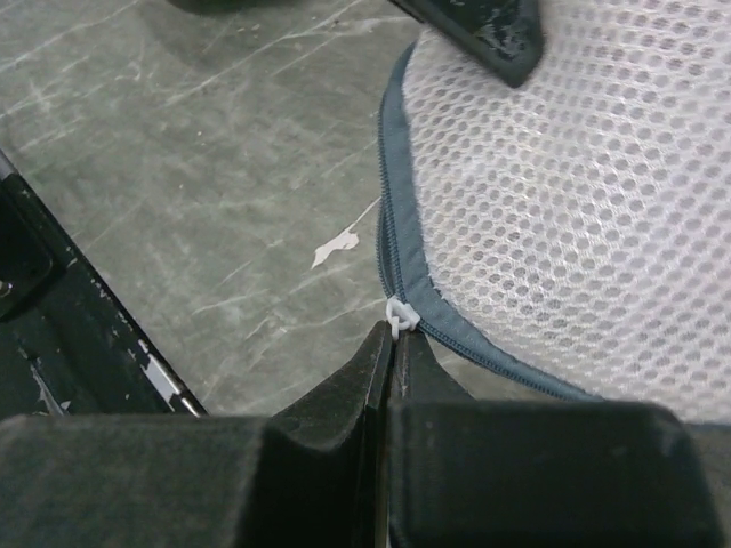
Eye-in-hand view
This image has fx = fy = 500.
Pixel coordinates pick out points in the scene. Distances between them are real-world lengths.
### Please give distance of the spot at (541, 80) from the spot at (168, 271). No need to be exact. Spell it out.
Twenty-eight centimetres

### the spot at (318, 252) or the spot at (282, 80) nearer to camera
The spot at (318, 252)

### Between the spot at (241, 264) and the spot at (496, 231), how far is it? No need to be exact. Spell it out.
Twenty-three centimetres

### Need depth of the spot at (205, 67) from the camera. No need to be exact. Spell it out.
Forty centimetres

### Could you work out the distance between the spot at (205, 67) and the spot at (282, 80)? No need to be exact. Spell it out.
Seven centimetres

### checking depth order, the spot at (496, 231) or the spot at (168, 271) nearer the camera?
The spot at (496, 231)

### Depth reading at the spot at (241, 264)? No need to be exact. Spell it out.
Thirty-three centimetres

